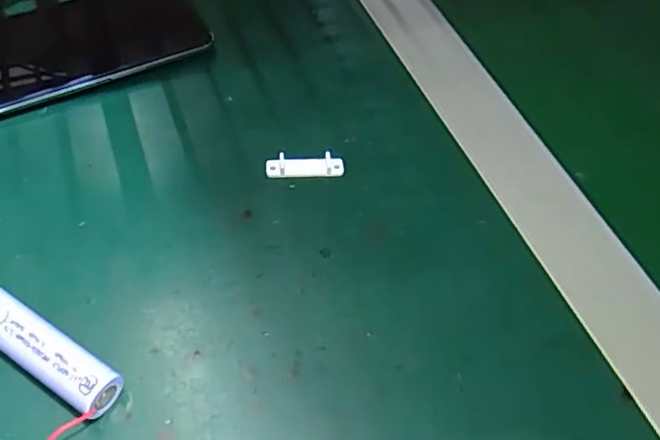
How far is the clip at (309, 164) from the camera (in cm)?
28.8
